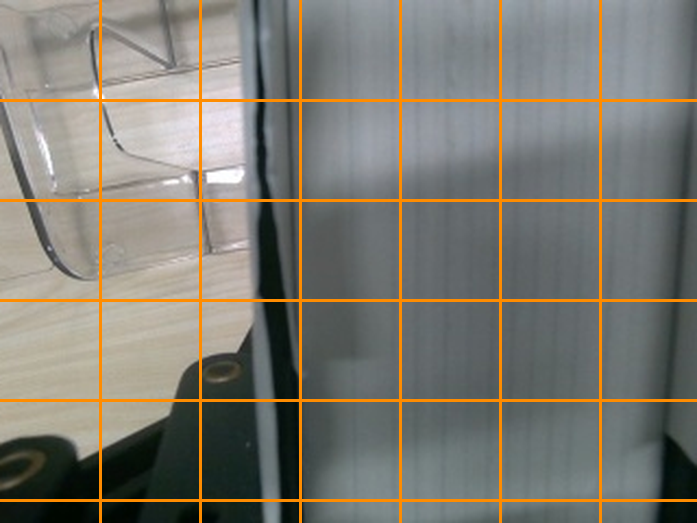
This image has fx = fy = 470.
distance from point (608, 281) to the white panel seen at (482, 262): 1.6cm
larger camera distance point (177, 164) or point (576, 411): Point (177, 164)
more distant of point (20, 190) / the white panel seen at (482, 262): Point (20, 190)
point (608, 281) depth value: 5.6cm
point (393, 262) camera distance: 5.7cm
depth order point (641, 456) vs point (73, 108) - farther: Point (73, 108)
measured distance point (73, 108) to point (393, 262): 27.4cm
